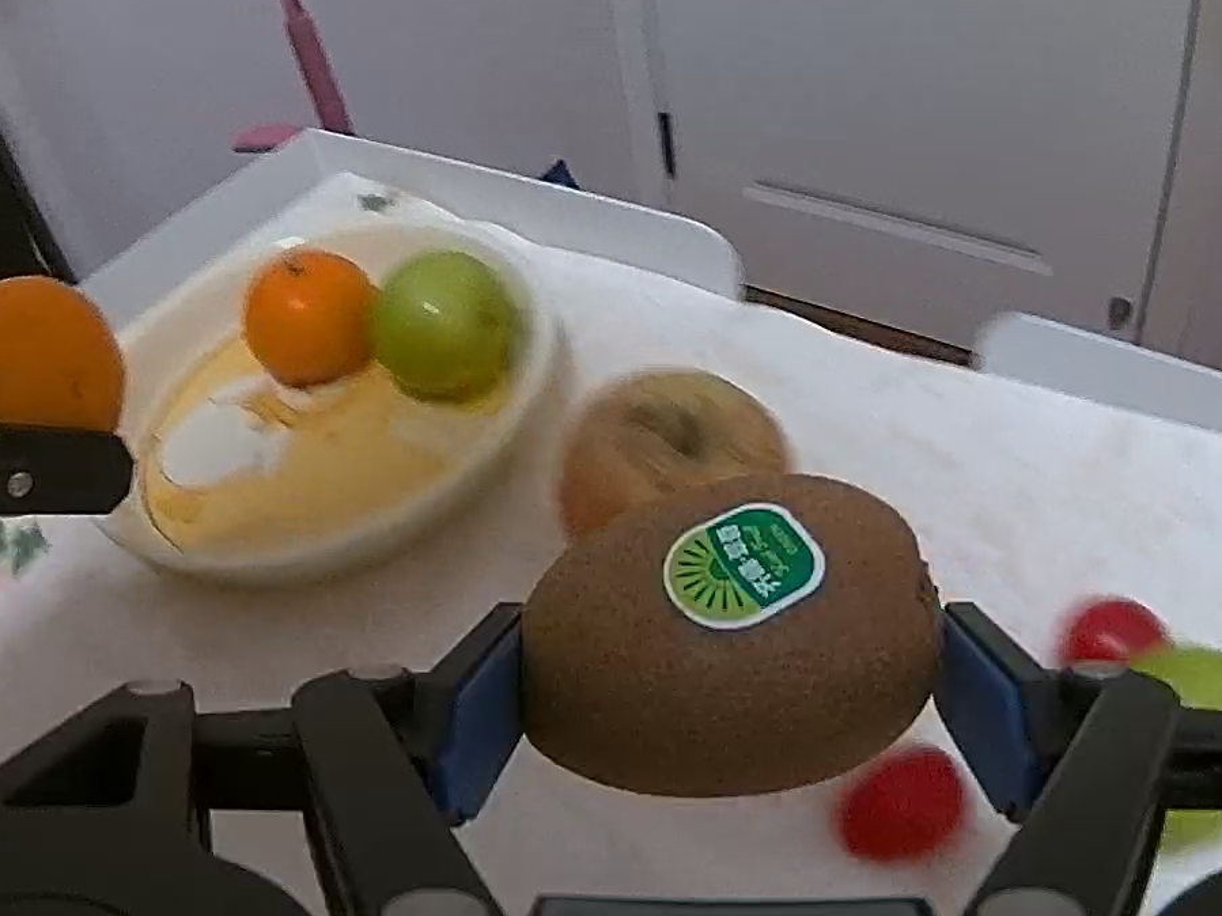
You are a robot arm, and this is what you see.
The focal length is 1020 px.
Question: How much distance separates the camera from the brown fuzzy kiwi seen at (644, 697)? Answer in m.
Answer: Its depth is about 0.116 meters.

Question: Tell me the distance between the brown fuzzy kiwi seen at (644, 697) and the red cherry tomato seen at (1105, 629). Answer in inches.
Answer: I get 7.5 inches.

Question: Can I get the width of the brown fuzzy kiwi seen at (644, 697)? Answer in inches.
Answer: Maybe 2.1 inches.

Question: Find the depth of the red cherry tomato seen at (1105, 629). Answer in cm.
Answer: About 26.4 centimeters from the camera.

